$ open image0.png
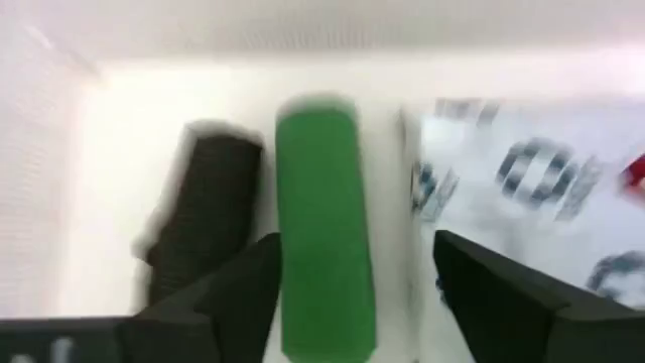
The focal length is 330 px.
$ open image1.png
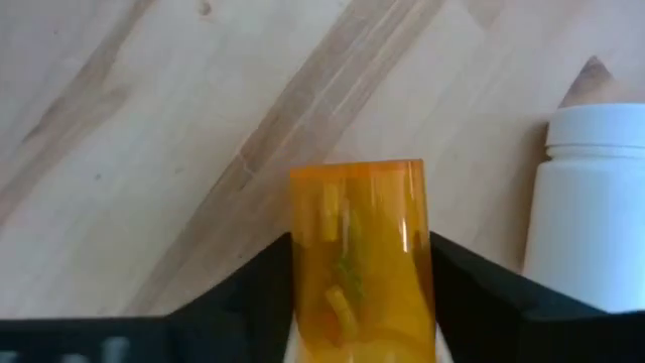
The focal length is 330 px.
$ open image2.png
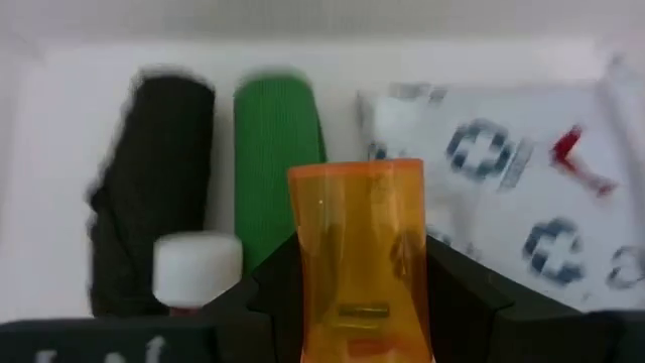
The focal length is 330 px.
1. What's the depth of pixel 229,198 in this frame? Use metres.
0.17 m
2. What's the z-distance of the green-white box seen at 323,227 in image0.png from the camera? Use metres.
0.12 m
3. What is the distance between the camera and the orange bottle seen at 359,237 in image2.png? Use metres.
0.08 m
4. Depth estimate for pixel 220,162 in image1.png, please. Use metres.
0.09 m
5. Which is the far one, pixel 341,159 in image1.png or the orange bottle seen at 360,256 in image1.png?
pixel 341,159 in image1.png
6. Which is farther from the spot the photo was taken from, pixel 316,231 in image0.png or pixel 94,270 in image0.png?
pixel 94,270 in image0.png
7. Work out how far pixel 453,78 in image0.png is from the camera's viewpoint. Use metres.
0.17 m
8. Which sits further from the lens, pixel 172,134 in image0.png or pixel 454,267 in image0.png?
pixel 172,134 in image0.png
